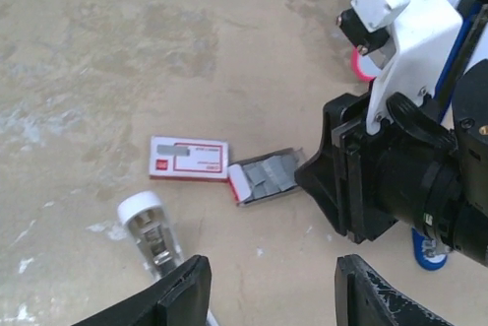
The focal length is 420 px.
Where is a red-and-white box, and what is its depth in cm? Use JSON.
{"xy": [185, 159], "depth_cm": 37.8}
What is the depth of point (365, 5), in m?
0.209
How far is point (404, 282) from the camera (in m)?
0.429
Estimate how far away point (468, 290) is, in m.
0.448
